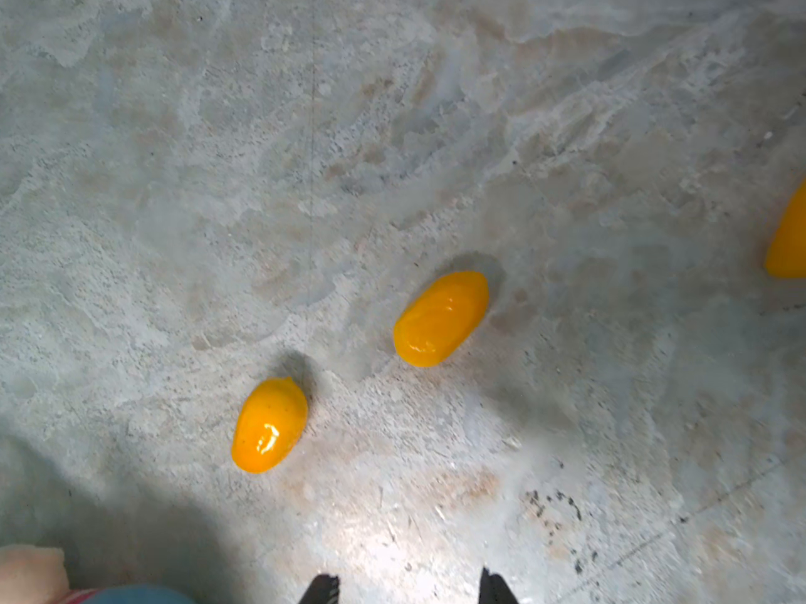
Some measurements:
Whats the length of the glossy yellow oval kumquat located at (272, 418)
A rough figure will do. 0.04 meters
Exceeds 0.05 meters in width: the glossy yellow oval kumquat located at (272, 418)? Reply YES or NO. NO
